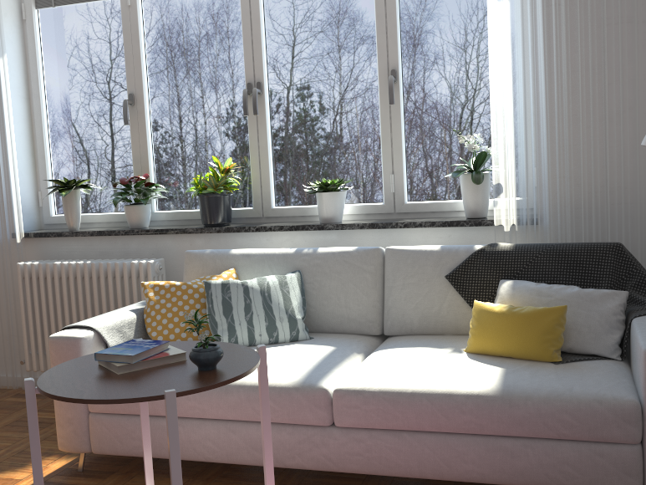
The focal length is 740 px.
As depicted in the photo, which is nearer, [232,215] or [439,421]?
[439,421]

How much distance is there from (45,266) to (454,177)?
2.31 meters

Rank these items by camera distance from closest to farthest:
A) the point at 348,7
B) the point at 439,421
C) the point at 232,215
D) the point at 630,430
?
the point at 630,430, the point at 439,421, the point at 348,7, the point at 232,215

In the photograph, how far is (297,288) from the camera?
339 cm

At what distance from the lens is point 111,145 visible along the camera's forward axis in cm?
449

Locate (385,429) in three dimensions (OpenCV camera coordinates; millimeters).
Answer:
(224, 667, 2646)

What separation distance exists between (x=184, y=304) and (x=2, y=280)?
1646mm

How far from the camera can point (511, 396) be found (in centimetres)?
247

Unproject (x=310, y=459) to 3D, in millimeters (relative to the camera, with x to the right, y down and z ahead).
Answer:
(-45, 795, 2726)

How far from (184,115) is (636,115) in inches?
96.2

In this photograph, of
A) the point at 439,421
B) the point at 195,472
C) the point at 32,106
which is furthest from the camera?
the point at 32,106

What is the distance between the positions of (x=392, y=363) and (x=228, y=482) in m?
0.81

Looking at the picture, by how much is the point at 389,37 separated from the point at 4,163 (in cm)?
232

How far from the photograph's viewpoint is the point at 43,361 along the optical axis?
13.9 feet

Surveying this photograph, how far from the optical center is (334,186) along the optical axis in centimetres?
376

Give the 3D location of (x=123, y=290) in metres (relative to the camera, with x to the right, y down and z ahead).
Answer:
(-1.08, 0.26, 4.05)

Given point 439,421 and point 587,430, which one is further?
point 439,421

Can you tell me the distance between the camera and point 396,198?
3.90m

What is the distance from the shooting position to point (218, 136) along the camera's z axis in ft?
13.9

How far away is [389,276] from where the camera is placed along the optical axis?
3.37 meters

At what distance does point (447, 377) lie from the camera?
2.63 m

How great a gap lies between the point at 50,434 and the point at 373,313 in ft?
5.56

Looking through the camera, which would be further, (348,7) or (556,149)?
(348,7)
